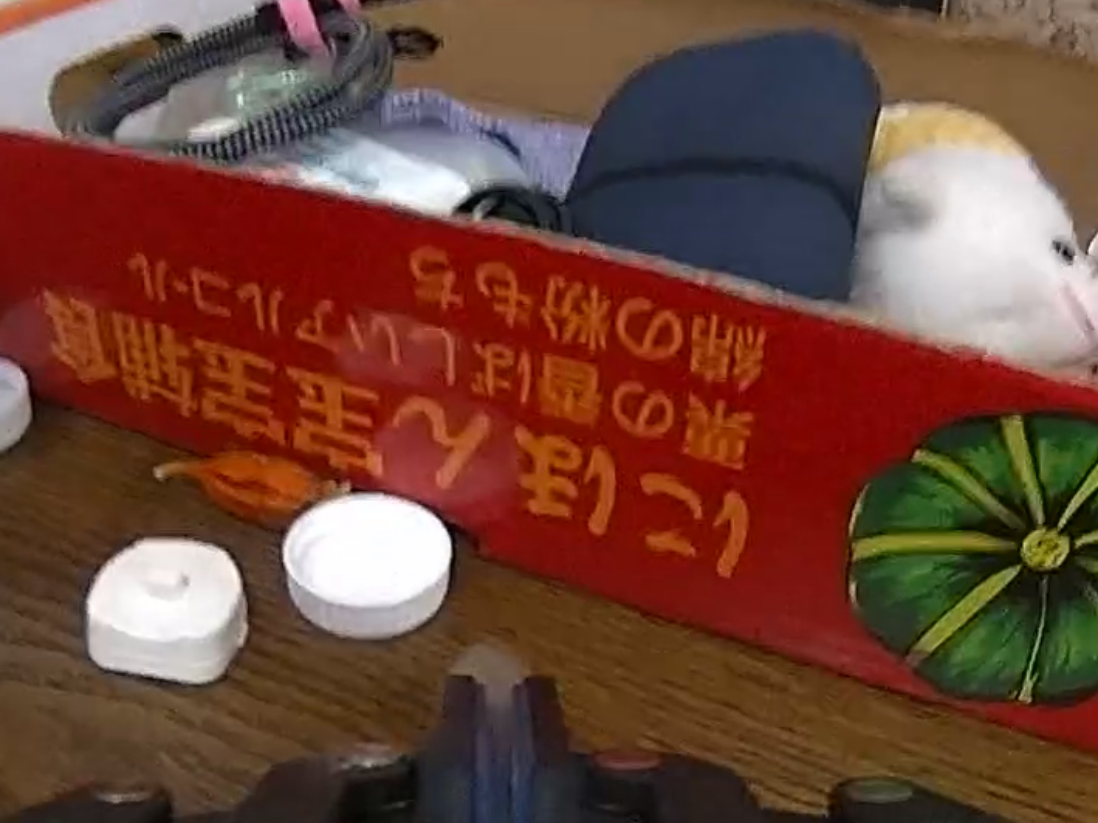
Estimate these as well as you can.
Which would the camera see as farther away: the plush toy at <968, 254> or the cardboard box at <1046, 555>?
The plush toy, by depth.

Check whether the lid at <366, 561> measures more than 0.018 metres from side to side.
yep

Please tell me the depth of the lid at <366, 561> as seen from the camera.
The lid at <366, 561> sits about 20.3 centimetres away.

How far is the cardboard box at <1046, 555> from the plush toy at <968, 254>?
Approximately 7.5 centimetres.

